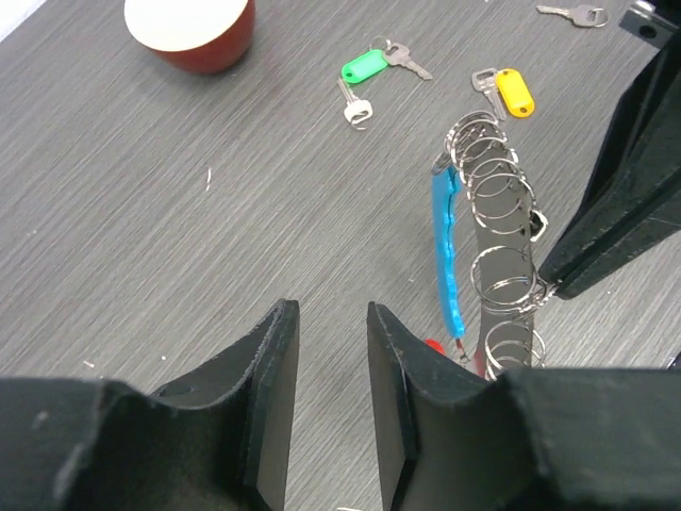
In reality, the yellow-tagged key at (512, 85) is 2.1 cm wide.
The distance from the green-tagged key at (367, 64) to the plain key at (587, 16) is 19.8 cm.
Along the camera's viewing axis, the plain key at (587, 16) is 36.6 cm out.
